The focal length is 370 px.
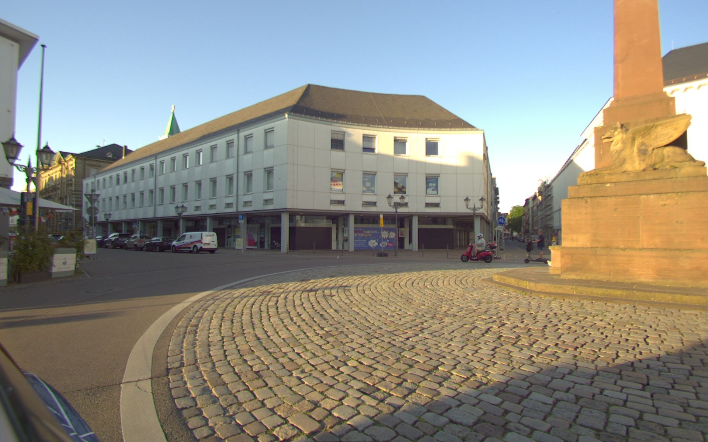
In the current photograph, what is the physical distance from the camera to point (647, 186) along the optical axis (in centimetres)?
765

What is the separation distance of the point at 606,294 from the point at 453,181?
2951 centimetres

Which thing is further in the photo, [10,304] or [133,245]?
[133,245]

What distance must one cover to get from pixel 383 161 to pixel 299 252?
37.9 ft

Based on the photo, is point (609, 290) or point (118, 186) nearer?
point (609, 290)

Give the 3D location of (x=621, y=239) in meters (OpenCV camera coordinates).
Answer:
(5.84, 0.42, 7.88)

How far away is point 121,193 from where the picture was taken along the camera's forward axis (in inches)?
2230

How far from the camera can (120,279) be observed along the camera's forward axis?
1268 centimetres

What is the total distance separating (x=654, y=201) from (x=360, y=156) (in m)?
27.9

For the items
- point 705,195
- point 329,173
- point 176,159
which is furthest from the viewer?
point 176,159

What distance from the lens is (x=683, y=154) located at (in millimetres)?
7411

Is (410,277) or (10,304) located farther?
(410,277)

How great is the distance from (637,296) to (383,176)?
28.9 metres

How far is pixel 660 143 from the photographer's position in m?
7.73

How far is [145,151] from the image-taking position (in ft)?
211

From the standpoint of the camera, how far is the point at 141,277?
1284 cm

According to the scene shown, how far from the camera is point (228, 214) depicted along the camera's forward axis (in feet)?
121

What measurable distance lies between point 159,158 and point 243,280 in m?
43.3

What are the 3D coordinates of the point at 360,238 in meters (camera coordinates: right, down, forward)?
(1.17, 1.84, 37.42)

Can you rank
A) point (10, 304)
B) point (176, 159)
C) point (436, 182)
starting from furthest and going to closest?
point (176, 159) > point (436, 182) > point (10, 304)

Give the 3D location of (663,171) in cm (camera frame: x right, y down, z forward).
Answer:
(646, -96, 755)

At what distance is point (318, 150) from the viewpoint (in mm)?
32767

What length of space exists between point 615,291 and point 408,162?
96.3 feet
